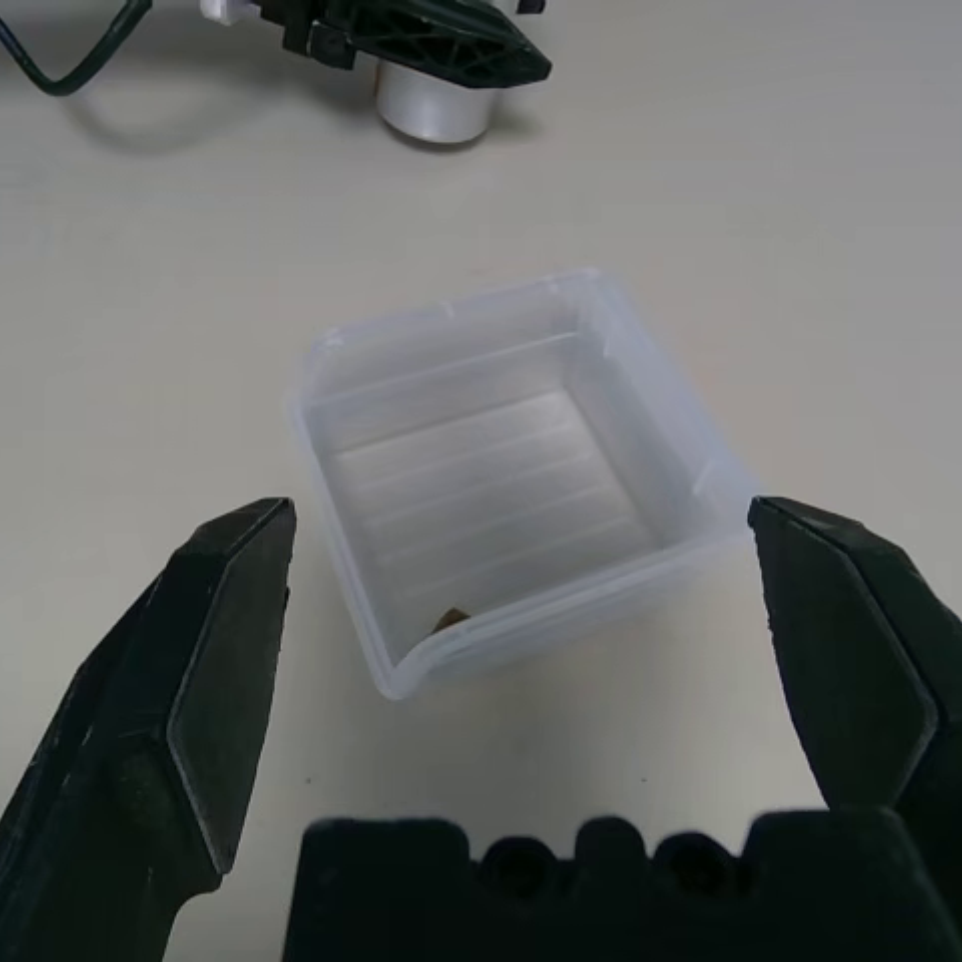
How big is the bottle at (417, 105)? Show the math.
Physical size: about 4.9 cm
Opposite edges: (376, 95), (488, 124)
Apparent size = sqrt((488 - 376)^2 + (124 - 95)^2) = 116 px
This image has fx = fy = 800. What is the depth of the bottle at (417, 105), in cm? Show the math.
Distance = focal length * physical size / apparent size = 800 * 4.9 / 116 = 33.8 cm
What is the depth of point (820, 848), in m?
0.059
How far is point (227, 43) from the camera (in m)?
0.354
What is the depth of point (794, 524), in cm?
11.0
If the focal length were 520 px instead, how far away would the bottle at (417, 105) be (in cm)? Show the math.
Distance = focal length * physical size / apparent size = 520 * 4.9 / 116 = 22.0 cm
